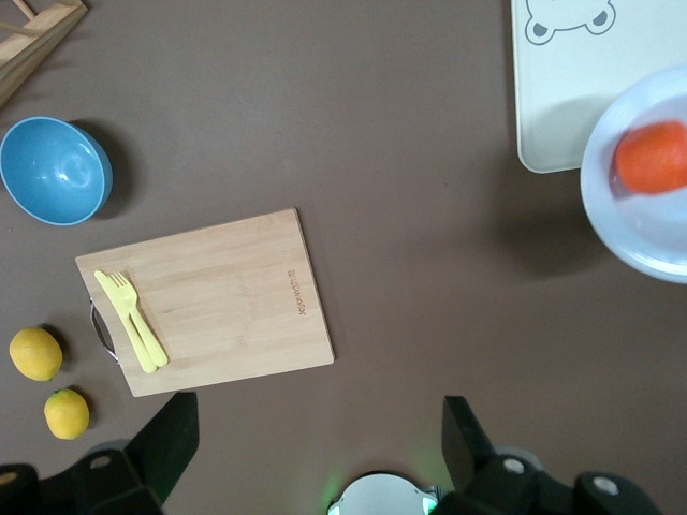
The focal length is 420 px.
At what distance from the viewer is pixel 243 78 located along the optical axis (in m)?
0.529

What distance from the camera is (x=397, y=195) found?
22.23 inches

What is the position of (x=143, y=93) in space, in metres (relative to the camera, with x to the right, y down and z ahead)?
(-0.266, -0.220, 0.539)

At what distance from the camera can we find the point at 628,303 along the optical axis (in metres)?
0.594

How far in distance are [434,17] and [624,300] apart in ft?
1.535

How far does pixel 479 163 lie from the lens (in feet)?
1.799

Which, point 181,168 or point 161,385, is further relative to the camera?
point 161,385

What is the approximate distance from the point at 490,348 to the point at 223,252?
1.362 ft

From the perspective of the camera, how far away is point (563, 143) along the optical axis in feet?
1.752

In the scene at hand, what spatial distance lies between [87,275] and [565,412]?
756 mm

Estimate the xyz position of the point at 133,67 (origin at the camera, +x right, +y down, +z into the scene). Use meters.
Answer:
(-0.274, -0.251, 0.530)

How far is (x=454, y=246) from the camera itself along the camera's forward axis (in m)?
0.582

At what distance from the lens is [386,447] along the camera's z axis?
2.239 feet

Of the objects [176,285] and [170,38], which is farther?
[176,285]

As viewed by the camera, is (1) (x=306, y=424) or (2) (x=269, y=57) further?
(1) (x=306, y=424)

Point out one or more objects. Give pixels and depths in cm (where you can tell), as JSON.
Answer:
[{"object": "plate", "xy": [644, 231]}, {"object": "orange", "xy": [652, 156], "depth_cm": 42.3}]

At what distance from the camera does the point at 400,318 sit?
0.615 metres

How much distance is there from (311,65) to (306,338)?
1.224 ft
